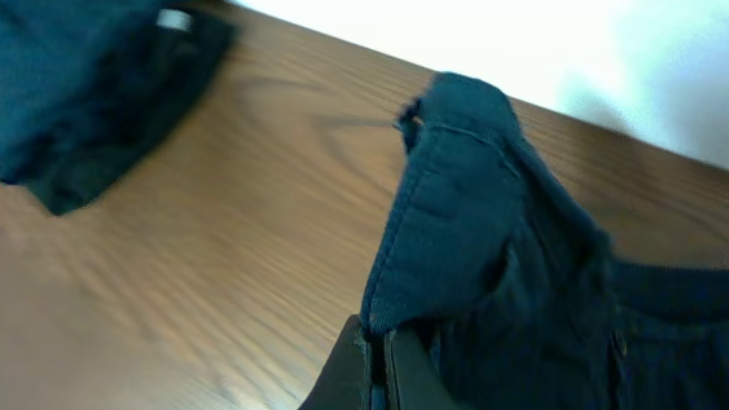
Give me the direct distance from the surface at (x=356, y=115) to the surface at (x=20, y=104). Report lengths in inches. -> Roughly 12.7 inches.
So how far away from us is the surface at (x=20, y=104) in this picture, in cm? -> Somewhere near 40.5 centimetres.
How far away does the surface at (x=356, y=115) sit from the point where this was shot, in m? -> Looks like 0.419 metres.
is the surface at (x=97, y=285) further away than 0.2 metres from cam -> yes
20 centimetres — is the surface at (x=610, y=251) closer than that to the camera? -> no
